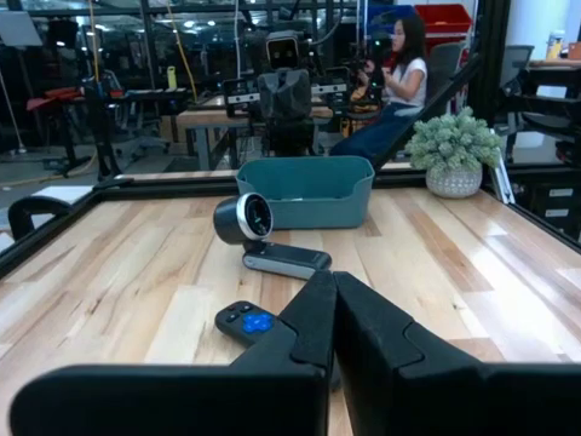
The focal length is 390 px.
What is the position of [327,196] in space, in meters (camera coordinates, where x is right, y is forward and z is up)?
(0.064, 0.683, 0.037)

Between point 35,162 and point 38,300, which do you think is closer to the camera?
point 38,300

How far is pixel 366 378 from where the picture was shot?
0.235ft

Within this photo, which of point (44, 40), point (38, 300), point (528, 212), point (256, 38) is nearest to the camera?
point (38, 300)

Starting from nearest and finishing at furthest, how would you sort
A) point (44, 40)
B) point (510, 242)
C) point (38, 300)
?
point (38, 300)
point (510, 242)
point (44, 40)

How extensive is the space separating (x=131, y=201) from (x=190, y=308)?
14.90 inches

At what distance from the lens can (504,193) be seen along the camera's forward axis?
0.66 metres

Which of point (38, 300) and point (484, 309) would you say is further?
point (38, 300)

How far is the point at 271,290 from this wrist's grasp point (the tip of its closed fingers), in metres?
0.34

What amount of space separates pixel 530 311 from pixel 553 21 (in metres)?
3.41

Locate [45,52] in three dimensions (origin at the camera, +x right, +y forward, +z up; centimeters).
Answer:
(-243.2, 391.3, 163.9)

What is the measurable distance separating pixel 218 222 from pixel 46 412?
43.8 cm

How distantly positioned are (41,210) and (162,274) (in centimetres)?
31.1

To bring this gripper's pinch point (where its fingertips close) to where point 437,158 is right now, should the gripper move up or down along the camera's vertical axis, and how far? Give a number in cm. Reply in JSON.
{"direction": "up", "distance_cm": 11.9}

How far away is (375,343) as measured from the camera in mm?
66

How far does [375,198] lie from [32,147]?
478.9cm

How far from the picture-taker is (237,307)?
0.38 meters

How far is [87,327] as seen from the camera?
1.275 ft

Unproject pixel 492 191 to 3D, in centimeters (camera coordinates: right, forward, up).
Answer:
(36.3, 69.8, 4.7)

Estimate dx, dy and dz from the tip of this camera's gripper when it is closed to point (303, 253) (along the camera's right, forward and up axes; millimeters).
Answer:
(3, 358, -22)

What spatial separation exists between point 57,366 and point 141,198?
433mm

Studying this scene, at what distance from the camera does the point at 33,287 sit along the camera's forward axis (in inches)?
18.02

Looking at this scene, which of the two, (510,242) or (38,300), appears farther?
(510,242)

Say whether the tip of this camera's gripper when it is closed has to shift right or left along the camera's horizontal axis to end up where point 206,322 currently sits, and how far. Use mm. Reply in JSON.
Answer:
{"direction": "left", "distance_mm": 96}

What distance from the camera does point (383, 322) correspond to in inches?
2.88

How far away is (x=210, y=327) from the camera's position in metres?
0.38

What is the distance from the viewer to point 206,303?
42.1 cm
